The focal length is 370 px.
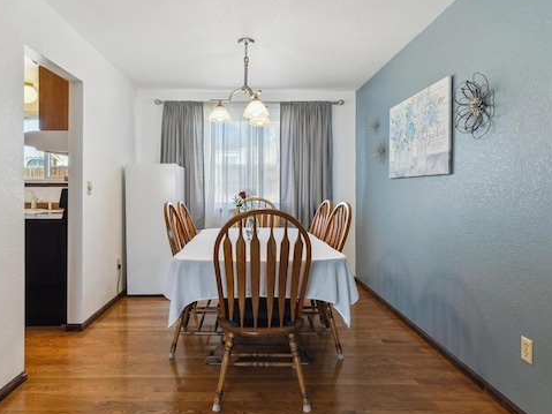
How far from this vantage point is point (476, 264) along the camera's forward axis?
2198mm

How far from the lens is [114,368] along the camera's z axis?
219cm

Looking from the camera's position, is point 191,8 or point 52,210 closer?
point 191,8

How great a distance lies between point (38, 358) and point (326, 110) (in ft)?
12.4

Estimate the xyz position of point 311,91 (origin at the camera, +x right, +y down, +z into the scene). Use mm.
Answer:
(430, -1426, 4521)

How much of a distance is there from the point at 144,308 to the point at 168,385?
1481mm

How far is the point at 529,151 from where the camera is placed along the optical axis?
1.79m

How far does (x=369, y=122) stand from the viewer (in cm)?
406

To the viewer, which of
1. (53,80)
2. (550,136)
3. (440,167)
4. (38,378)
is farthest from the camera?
(53,80)

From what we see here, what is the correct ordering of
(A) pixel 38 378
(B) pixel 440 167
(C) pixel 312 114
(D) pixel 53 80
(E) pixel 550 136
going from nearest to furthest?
(E) pixel 550 136 < (A) pixel 38 378 < (B) pixel 440 167 < (D) pixel 53 80 < (C) pixel 312 114

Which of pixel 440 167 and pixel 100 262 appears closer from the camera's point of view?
pixel 440 167

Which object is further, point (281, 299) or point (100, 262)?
point (100, 262)

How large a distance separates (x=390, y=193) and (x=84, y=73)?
286 centimetres

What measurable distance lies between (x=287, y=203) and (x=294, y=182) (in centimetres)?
26

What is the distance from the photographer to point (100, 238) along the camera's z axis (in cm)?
316

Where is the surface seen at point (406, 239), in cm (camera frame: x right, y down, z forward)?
(107, 26, 315)

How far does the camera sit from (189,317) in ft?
9.47

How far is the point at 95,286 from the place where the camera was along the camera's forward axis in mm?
3033

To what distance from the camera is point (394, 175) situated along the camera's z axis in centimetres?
332

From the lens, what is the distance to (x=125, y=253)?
384cm

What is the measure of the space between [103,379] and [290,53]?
288 cm

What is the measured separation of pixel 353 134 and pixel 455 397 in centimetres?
317

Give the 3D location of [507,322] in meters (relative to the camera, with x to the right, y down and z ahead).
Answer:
(1.14, 0.57, 1.95)
